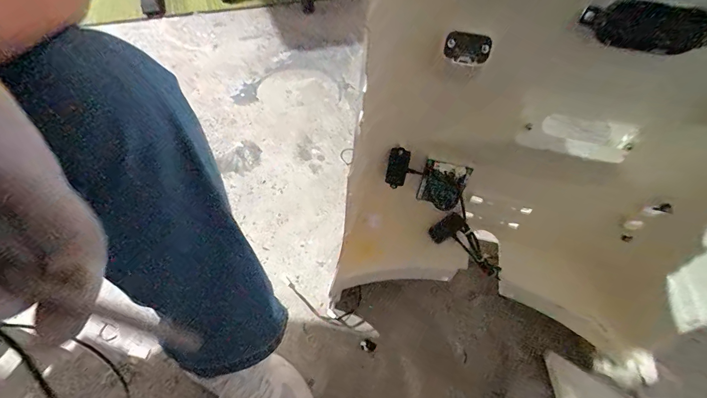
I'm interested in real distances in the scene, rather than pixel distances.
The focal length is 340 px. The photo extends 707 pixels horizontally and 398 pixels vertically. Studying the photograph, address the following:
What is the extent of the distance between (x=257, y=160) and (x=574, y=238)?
0.69 metres

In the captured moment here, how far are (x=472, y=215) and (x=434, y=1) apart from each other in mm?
368

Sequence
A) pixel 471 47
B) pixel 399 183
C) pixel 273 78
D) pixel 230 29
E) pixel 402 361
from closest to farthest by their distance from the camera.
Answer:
pixel 471 47
pixel 399 183
pixel 402 361
pixel 273 78
pixel 230 29

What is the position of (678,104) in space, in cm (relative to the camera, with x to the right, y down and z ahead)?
(31.8, -9.3, 33.5)

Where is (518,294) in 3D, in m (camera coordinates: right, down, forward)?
(0.266, 0.154, 0.551)

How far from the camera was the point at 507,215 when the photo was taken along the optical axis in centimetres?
55.0

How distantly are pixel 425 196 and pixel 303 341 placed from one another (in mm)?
341

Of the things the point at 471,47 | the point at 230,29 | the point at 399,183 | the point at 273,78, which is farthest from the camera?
the point at 230,29

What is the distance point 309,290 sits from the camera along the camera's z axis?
0.67m

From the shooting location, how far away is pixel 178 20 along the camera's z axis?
4.070 feet

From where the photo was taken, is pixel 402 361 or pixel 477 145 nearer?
pixel 477 145

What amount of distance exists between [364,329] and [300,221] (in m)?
0.27

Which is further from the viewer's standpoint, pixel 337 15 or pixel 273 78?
pixel 337 15

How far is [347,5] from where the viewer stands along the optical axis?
1.20m

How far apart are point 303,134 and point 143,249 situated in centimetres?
62.2

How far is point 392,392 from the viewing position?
574 mm

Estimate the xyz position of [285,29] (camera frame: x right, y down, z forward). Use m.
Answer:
(-0.259, -0.649, 1.308)

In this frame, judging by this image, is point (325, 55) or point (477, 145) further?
point (325, 55)

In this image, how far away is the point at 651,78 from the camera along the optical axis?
31.2 centimetres

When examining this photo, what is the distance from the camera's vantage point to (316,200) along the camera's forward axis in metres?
0.80

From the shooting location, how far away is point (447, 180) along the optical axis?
479 mm

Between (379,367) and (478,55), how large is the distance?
519 mm

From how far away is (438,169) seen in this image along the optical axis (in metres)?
0.47
